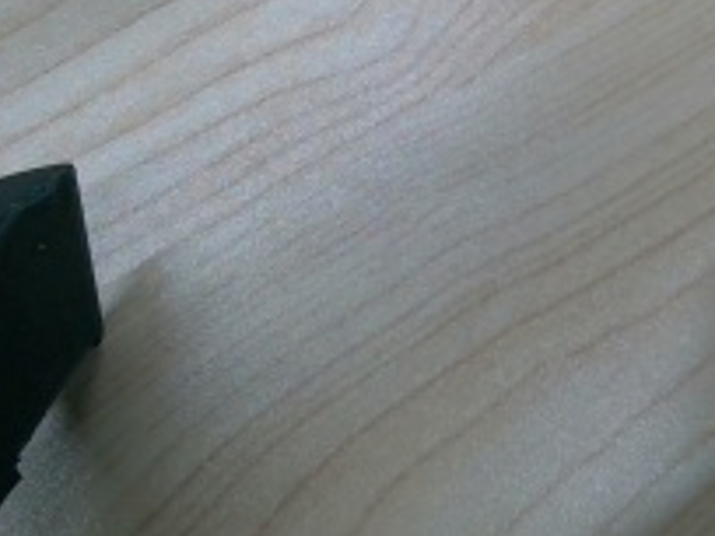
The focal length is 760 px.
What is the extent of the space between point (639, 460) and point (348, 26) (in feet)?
0.238

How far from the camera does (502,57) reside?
0.359ft

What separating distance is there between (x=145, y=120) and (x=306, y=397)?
4.6cm

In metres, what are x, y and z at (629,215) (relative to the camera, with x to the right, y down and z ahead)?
(0.037, -0.007, 0.101)

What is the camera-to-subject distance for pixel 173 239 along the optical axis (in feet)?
0.342

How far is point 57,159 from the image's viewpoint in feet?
0.356

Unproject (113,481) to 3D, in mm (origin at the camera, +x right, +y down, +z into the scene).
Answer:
(-29, 25, 95)

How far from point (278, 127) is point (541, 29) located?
1.65 inches

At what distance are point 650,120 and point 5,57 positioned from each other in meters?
0.095

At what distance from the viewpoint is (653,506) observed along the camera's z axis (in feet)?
0.295

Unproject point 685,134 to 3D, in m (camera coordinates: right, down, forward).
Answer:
(0.047, -0.019, 0.104)

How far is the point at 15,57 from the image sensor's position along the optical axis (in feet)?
0.374

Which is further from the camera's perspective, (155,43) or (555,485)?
(155,43)

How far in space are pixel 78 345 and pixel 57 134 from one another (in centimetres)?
3.7

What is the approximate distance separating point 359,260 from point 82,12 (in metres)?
0.058

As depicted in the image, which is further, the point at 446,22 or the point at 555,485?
the point at 446,22

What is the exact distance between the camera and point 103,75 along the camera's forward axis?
0.112 metres

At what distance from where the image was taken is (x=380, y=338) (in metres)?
0.098

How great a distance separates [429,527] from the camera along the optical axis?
9.1 centimetres

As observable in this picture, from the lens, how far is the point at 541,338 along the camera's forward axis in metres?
0.097
